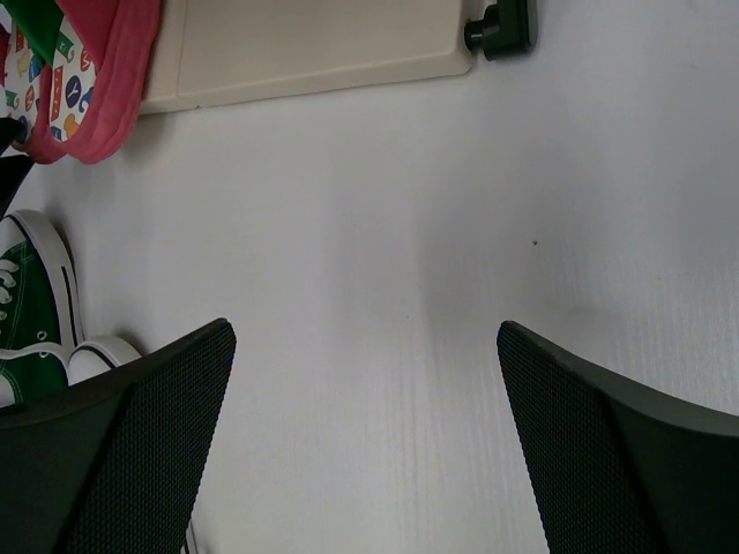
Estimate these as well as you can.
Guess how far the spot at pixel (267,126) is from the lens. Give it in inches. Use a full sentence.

The spot at pixel (267,126) is at a depth of 12.9 in.

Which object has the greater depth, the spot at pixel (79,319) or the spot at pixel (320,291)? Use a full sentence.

For the spot at pixel (79,319) versus the spot at pixel (320,291), the deeper object is the spot at pixel (79,319).

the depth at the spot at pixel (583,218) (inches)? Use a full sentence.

In camera coordinates, the spot at pixel (583,218) has a depth of 8.6 in.

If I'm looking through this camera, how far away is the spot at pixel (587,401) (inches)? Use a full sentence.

From the viewpoint of this photo, the spot at pixel (587,401) is 3.5 in away.

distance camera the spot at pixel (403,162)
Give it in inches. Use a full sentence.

The z-distance from the camera to the spot at pixel (403,162) is 10.6 in.

